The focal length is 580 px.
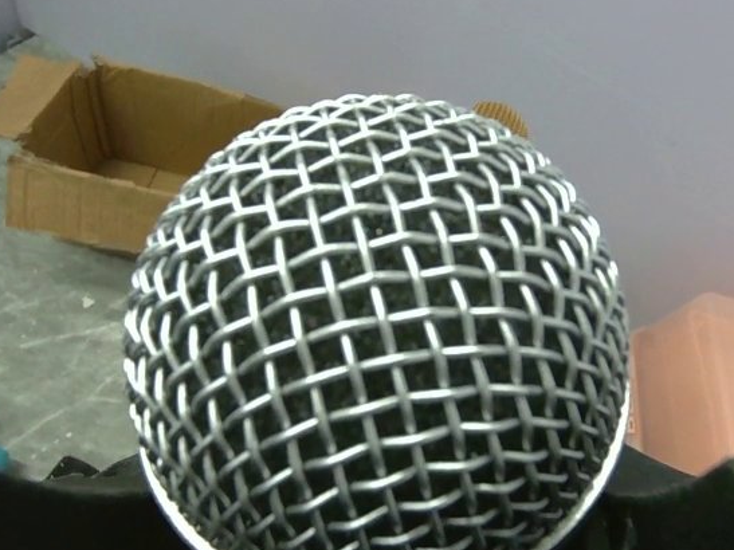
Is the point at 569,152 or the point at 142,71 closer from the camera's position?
the point at 569,152

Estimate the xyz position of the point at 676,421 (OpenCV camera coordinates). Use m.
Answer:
(0.265, 0.126, 0.468)

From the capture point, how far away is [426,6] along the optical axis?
1.729 ft

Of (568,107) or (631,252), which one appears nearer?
(568,107)

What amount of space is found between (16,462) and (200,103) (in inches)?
14.80

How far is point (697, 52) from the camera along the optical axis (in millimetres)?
435

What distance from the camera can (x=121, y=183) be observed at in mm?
535

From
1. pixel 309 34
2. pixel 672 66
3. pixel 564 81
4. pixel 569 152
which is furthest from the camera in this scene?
pixel 309 34

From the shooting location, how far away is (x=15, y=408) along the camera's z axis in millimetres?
548

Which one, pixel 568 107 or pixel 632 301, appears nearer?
pixel 568 107

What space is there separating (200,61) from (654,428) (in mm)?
637

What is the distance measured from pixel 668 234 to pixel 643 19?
0.211 metres

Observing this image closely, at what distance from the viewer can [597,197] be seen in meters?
0.565

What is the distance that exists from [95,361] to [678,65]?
0.583 metres

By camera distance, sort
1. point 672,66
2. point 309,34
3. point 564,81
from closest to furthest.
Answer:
point 672,66 < point 564,81 < point 309,34

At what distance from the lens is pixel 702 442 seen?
43.2 cm

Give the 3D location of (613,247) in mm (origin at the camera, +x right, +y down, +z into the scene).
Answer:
(262, -29, 594)

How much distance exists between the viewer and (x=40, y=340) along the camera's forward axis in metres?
0.588

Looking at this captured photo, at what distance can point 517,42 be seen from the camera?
1.654ft

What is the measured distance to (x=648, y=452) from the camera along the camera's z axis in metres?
0.490

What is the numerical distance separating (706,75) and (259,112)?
1.402 feet

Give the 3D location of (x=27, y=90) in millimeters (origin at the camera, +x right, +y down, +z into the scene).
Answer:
(-315, -172, 586)

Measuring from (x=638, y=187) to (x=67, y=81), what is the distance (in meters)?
0.555
